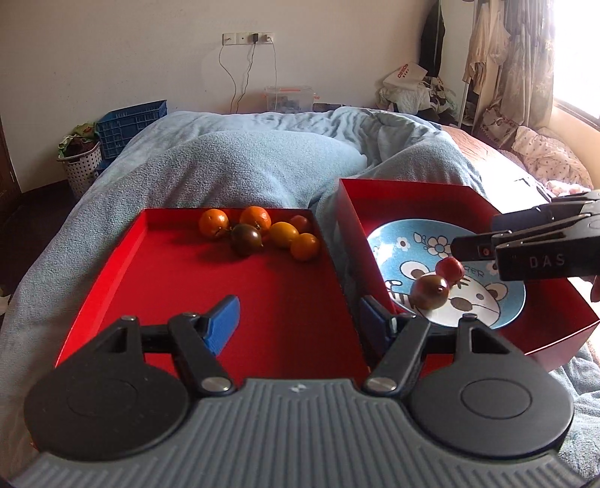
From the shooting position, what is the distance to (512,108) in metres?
1.513

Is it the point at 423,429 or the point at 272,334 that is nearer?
the point at 423,429

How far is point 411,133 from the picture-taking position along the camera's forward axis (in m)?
0.719

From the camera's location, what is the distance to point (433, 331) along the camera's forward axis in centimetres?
9.1

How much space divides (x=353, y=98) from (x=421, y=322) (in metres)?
2.298

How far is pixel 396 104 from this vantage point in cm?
201.3

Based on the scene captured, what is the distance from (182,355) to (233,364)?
16.1cm

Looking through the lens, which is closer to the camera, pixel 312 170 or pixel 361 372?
pixel 361 372

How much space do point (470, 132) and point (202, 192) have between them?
2240 mm

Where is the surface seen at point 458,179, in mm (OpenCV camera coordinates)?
(280, -98, 435)

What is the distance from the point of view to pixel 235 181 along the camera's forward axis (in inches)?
15.06

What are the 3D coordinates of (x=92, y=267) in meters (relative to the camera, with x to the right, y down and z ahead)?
(-0.287, 0.045, 0.308)

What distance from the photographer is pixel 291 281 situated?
1.002 ft

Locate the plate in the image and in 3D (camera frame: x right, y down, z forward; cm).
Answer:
[416,240], at (16.0, 0.8, 36.5)

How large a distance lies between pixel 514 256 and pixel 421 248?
22.5 cm

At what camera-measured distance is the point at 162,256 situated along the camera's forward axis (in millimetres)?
322

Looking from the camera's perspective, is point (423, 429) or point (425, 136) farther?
point (425, 136)

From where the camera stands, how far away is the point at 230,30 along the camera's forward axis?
4.889ft
